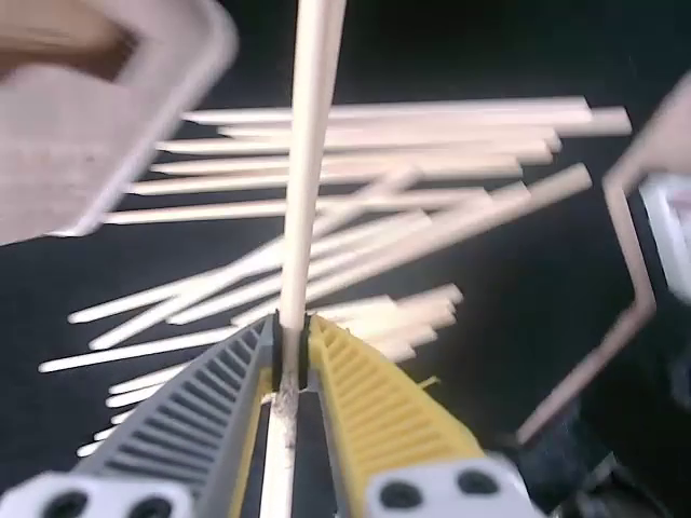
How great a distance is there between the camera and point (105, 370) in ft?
0.922

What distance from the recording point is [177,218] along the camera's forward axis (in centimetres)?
26.6

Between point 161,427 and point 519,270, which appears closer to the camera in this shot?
point 161,427

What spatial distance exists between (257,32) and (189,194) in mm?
90

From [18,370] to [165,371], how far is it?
88 mm

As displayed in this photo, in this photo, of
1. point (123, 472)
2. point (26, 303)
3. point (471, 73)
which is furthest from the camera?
point (26, 303)

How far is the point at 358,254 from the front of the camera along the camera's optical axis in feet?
0.852

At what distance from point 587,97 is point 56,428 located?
0.339 meters

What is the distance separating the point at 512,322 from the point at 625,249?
6.5 cm

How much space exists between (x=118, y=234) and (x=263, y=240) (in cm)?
8.1

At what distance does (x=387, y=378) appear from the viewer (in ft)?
0.339

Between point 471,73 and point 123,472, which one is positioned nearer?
point 123,472

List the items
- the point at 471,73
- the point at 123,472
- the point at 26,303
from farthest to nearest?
the point at 26,303 > the point at 471,73 > the point at 123,472

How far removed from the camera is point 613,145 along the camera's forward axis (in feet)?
0.786

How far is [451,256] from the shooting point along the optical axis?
0.255m

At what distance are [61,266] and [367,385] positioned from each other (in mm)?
237

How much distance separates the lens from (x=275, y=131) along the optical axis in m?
0.256

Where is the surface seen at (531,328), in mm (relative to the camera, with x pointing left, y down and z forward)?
(-103, 39, 256)

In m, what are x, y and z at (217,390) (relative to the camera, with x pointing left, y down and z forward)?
(0.024, 0.028, 0.101)

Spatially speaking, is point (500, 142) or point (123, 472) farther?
point (500, 142)

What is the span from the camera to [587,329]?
253 millimetres

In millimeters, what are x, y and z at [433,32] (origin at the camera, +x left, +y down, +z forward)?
(-49, -108, 242)

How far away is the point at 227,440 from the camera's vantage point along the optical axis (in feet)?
0.289
